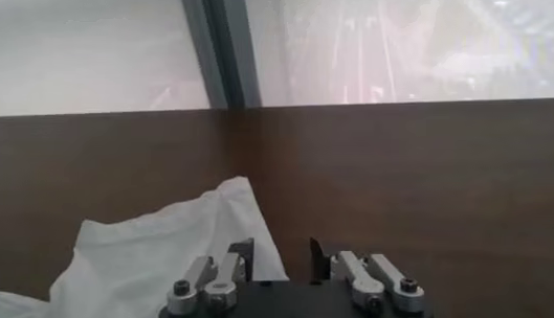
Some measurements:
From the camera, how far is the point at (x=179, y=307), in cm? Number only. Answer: 14.3
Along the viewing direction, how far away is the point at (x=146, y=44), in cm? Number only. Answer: 62.2
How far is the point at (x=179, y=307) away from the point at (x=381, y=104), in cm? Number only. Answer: 33.2
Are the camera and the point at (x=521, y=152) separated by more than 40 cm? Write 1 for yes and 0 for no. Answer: 0
